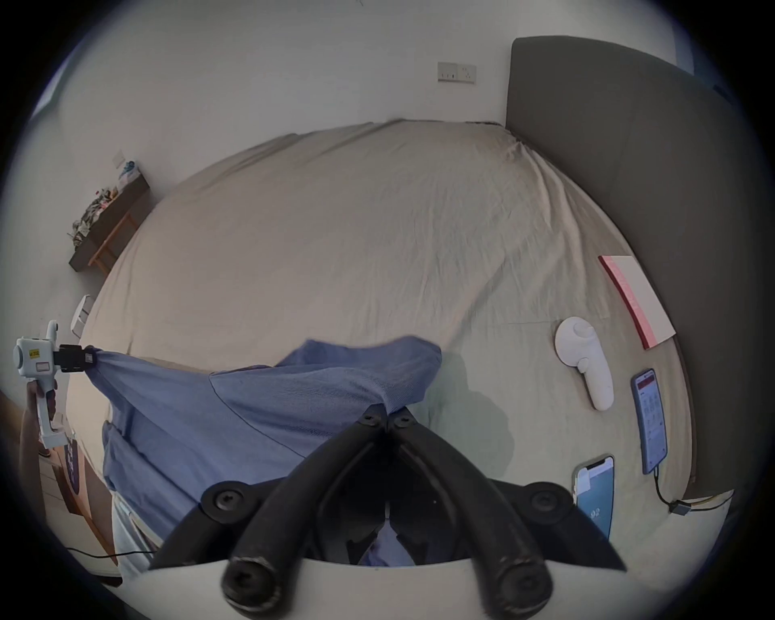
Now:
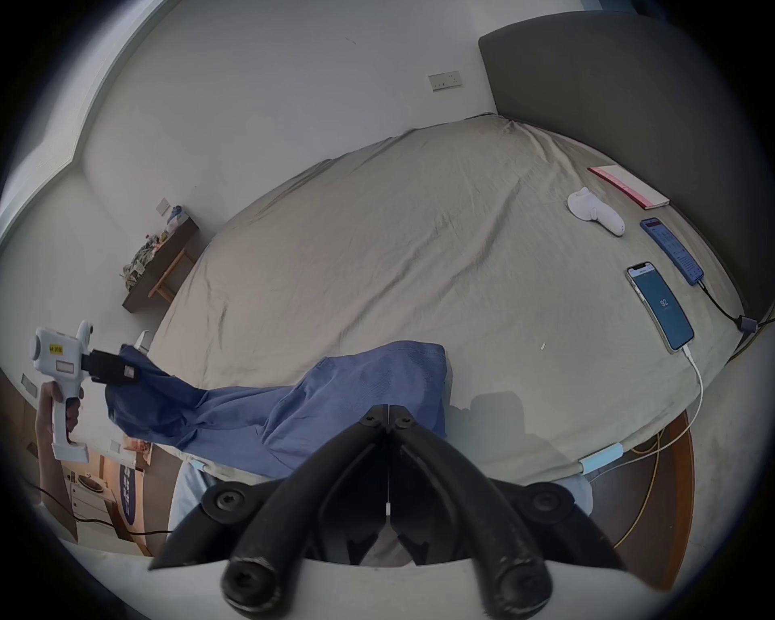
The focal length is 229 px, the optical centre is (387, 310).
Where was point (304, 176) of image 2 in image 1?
[260, 152]
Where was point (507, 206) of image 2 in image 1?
[470, 316]
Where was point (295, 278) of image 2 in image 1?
[187, 339]
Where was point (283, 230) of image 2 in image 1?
[202, 237]
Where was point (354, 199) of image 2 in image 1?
[282, 219]
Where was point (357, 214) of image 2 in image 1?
[273, 252]
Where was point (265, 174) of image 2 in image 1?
[222, 139]
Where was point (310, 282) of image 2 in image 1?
[197, 358]
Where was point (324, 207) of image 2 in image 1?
[249, 218]
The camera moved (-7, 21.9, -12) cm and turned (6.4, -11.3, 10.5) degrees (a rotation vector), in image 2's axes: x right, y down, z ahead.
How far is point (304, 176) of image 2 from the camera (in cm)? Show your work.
Same point in image 1: (260, 152)
Lens distortion: too large to triangulate
Depth ≈ 110.3 cm
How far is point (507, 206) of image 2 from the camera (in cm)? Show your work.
Same point in image 1: (470, 316)
Lens distortion: too large to triangulate
Depth ≈ 38.3 cm
